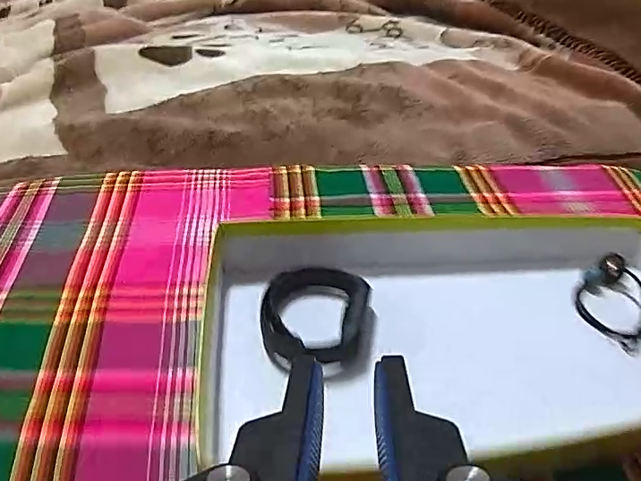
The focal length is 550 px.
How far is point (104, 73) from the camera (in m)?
0.69
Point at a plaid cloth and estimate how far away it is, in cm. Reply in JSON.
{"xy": [29, 378], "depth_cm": 23.1}
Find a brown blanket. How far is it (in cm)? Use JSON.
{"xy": [248, 42], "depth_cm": 80.9}
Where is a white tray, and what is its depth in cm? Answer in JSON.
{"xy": [472, 297], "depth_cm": 30.8}
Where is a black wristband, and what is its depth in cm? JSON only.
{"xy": [287, 285], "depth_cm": 28.8}
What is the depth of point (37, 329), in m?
0.26
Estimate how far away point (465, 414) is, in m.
0.24
